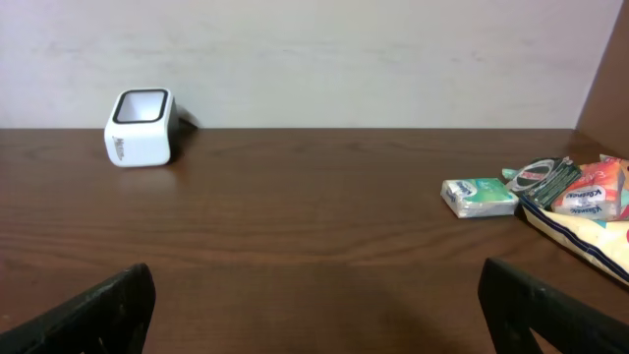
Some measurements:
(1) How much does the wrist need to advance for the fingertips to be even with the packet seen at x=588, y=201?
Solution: around 22.0 centimeters
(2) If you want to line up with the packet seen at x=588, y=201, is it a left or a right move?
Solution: right
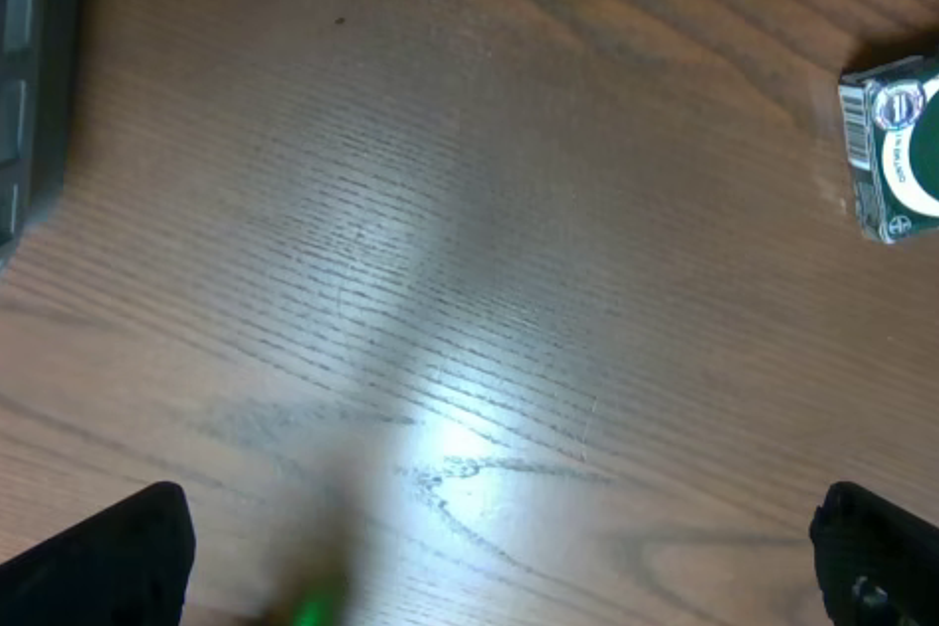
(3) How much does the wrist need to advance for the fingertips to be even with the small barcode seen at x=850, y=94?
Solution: around 17.4 centimeters
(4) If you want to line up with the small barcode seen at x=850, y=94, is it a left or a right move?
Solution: right
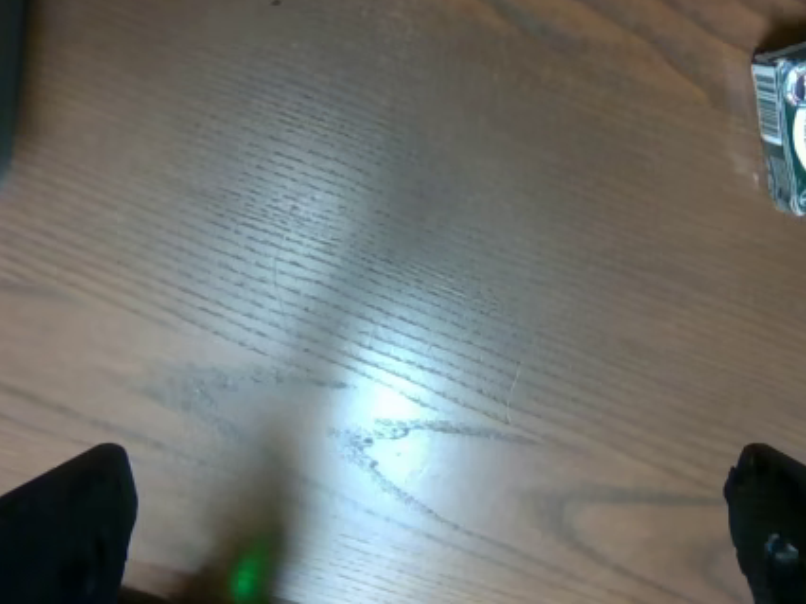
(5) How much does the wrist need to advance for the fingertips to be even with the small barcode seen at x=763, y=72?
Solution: around 17.4 centimeters
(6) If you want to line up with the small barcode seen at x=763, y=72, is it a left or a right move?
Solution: right
